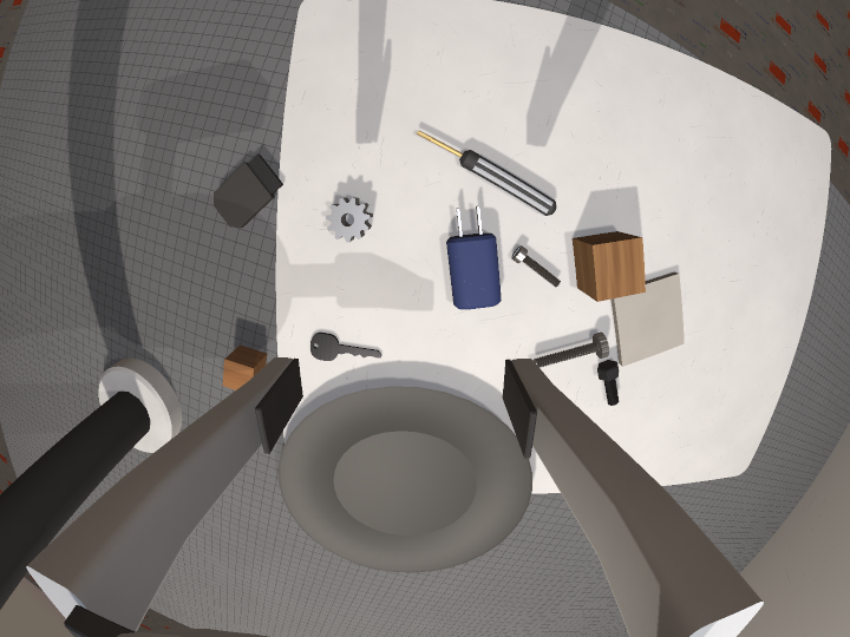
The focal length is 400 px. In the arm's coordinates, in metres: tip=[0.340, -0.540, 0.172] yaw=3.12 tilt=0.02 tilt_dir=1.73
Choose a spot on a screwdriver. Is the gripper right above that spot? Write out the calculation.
Screwdriver: pixel (501, 178)
Where the gripper would land: (410, 300)
Error right in the image ≈ 0.057 m
Error up in the image ≈ 0.083 m
Image right, in the arm's axes = (cos(yaw), sin(yaw)) = (cos(3.12), sin(3.12)) = (-1.000, 0.022)
Image up, in the arm's axes = (-sin(yaw), cos(yaw)) = (-0.022, -1.000)
Move = error right · image right + error up · image up = 0.057 · (-1.000, 0.022) + 0.083 · (-0.022, -1.000) = (-0.059, -0.082) m
Target = tip + move = (0.340, -0.540) + (-0.059, -0.082) = (0.281, -0.622) m
Distance to move = √((-0.059)² + (-0.082)²) = 0.101 m
Lined up (within 0.02 m)? 0.101 ≥ 0.02, so no
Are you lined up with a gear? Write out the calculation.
Gear: pixel (341, 222)
Where the gripper would land: (410, 300)
Error right in the image ≈ -0.043 m
Error up in the image ≈ 0.055 m
Image right, in the arm's axes = (cos(yaw), sin(yaw)) = (cos(3.12), sin(3.12)) = (-1.000, 0.022)
Image up, in the arm's axes = (-sin(yaw), cos(yaw)) = (-0.022, -1.000)
Move = error right · image right + error up · image up = -0.043 · (-1.000, 0.022) + 0.055 · (-0.022, -1.000) = (0.042, -0.056) m
Target = tip + move = (0.340, -0.540) + (0.042, -0.056) = (0.382, -0.596) m
Distance to move = √(0.042² + (-0.056)²) = 0.070 m
Lined up (within 0.02 m)? 0.070 ≥ 0.02, so no
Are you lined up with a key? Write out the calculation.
Key: pixel (333, 348)
Where the gripper would land: (410, 300)
Error right in the image ≈ -0.056 m
Error up in the image ≈ -0.035 m
Image right, in the arm's axes = (cos(yaw), sin(yaw)) = (cos(3.12), sin(3.12)) = (-1.000, 0.022)
Image up, in the arm's axes = (-sin(yaw), cos(yaw)) = (-0.022, -1.000)
Move = error right · image right + error up · image up = -0.056 · (-1.000, 0.022) + (-0.035) · (-0.022, -1.000) = (0.057, 0.034) m
Target = tip + move = (0.340, -0.540) + (0.057, 0.034) = (0.397, -0.506) m
Distance to move = √(0.057² + 0.034²) = 0.066 m
Lined up (within 0.02 m)? 0.066 ≥ 0.02, so no
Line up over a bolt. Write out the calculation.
Bolt: pixel (534, 264)
Where the gripper would land: (410, 300)
Error right in the image ≈ 0.082 m
Error up in the image ≈ 0.027 m
Image right, in the arm's axes = (cos(yaw), sin(yaw)) = (cos(3.12), sin(3.12)) = (-1.000, 0.022)
Image up, in the arm's axes = (-sin(yaw), cos(yaw)) = (-0.022, -1.000)
Move = error right · image right + error up · image up = 0.082 · (-1.000, 0.022) + 0.027 · (-0.022, -1.000) = (-0.083, -0.025) m
Target = tip + move = (0.340, -0.540) + (-0.083, -0.025) = (0.257, -0.565) m
Distance to move = √((-0.083)² + (-0.025)²) = 0.087 m
Lined up to begin with (within 0.02 m)? 0.087 ≥ 0.02, so no
